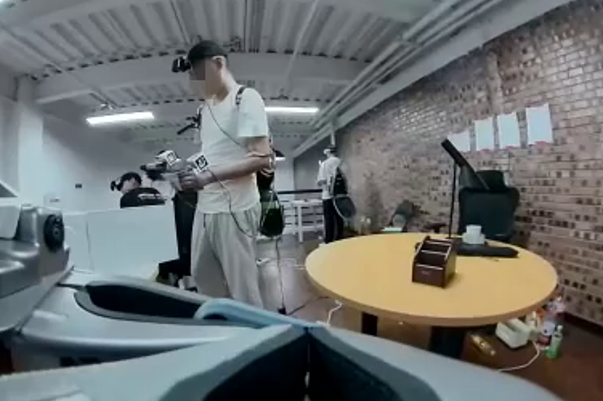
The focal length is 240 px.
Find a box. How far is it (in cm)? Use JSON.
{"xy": [437, 262], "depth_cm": 69.3}
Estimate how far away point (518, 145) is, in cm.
163.4
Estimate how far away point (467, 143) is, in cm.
218.3
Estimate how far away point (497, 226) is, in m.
1.611
